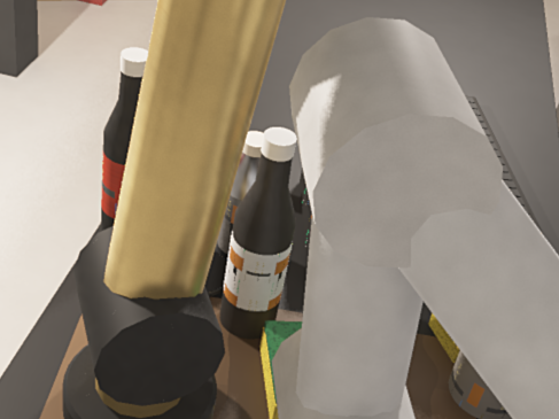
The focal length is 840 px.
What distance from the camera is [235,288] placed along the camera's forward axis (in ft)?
2.755

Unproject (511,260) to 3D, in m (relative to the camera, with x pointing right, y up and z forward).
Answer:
(0.124, -0.027, 0.455)

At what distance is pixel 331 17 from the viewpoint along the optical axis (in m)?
1.551

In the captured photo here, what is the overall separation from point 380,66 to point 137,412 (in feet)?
1.356

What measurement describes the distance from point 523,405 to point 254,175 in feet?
1.541

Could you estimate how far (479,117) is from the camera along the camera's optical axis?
4.248 feet

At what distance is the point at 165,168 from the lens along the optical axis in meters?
0.582

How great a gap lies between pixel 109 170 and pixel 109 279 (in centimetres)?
26.1

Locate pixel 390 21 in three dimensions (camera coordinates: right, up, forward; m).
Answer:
(0.065, 0.110, 0.495)

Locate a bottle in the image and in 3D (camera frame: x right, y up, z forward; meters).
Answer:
(261, 241), at (-0.017, -0.030, 0.795)

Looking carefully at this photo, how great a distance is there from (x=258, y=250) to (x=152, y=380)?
17.9 centimetres

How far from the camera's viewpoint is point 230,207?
91.8cm

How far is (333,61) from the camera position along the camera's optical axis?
474mm

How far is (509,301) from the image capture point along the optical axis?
45.6 centimetres

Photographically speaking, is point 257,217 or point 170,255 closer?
point 170,255

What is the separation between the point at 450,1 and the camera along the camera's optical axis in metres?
1.698
